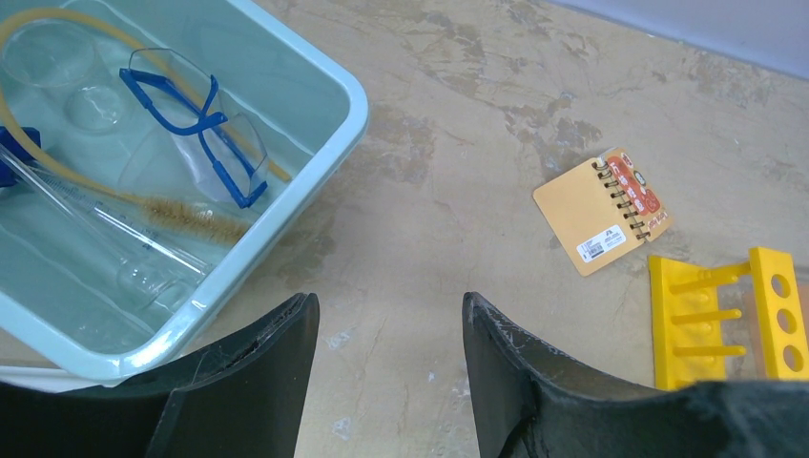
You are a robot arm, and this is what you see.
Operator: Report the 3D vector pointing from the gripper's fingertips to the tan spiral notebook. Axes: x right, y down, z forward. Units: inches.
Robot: (8.3, -2.0, 11.1)
